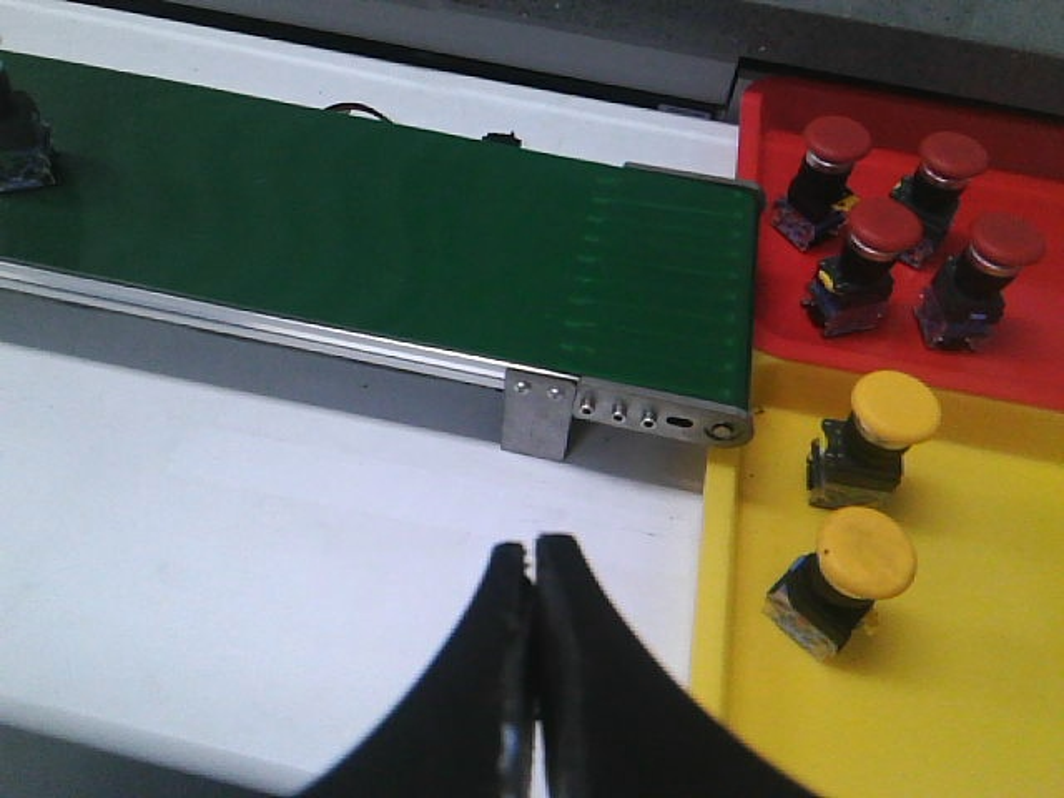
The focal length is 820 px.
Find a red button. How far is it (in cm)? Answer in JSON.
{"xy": [837, 140], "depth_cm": 46.8}
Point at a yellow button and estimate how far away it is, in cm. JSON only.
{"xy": [866, 556], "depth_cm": 31.9}
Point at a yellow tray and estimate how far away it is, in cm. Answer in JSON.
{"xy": [943, 705], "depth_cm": 36.1}
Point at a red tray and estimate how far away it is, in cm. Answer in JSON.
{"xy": [1018, 366], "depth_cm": 47.5}
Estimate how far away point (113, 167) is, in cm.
42.9
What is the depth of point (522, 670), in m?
0.082
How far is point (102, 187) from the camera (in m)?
0.419
